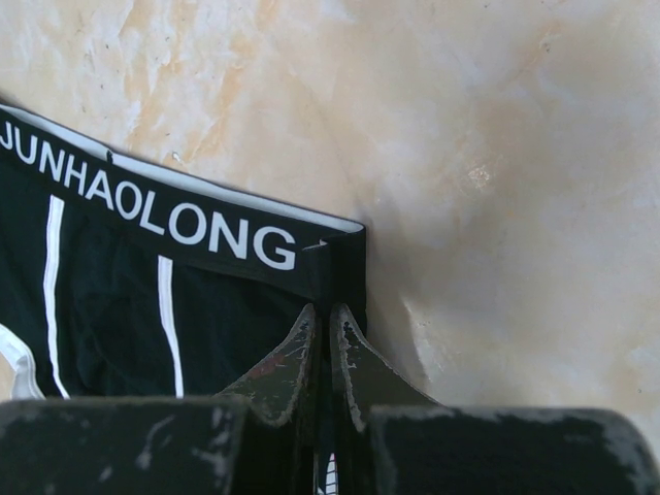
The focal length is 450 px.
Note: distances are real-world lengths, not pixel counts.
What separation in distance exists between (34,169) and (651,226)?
276 mm

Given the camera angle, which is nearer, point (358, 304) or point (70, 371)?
point (358, 304)

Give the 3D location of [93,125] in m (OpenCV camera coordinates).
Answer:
(-0.114, -0.059, 0.216)

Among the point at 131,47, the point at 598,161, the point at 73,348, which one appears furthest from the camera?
the point at 73,348

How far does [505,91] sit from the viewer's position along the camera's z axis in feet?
0.397

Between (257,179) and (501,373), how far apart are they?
11.2 cm

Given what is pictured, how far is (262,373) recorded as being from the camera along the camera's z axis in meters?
0.087

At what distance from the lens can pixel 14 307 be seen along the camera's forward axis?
0.293 m

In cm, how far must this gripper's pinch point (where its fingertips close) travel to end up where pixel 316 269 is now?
1.8

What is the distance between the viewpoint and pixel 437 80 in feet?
0.426

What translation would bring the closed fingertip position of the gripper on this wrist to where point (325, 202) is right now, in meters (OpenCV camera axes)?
(-0.001, -0.038, 0.012)

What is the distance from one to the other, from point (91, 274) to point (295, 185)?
143mm

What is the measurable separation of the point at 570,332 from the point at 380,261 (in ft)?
0.207

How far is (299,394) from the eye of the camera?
76 mm

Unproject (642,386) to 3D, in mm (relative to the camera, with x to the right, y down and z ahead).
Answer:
(89, 39, 122)

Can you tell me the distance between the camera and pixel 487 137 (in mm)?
127

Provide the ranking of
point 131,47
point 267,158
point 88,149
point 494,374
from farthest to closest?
point 88,149, point 131,47, point 267,158, point 494,374

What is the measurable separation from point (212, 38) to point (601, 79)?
131 mm

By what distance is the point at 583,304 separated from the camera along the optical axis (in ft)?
0.411

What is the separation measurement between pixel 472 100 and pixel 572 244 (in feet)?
0.163

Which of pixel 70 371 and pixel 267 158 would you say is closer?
pixel 267 158

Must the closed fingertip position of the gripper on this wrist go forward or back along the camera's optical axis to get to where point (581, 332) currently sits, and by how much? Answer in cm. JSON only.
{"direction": "back", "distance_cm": 2.2}

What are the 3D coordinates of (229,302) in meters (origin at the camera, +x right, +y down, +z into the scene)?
(-0.042, 0.023, 0.189)

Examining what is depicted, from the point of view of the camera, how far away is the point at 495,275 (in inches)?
5.35

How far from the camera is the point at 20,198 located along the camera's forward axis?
0.856 feet

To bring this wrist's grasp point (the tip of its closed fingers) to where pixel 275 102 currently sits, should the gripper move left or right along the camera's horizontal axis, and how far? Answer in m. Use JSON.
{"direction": "left", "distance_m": 0.019}

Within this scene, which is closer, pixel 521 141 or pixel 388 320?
pixel 521 141
